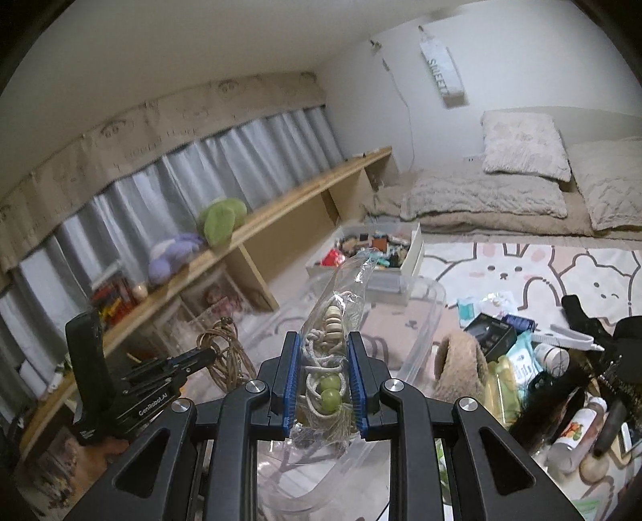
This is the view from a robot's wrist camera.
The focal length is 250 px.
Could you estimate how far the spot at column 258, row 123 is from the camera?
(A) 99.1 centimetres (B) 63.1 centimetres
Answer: (A) 99.1 centimetres
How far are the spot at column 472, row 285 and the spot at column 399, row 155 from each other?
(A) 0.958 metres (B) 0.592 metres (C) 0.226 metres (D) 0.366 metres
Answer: (A) 0.958 metres
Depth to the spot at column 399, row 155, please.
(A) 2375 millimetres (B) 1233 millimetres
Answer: (B) 1233 millimetres
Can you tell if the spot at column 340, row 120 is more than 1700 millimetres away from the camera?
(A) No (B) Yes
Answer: (A) No
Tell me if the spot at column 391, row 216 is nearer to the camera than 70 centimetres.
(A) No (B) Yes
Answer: (A) No
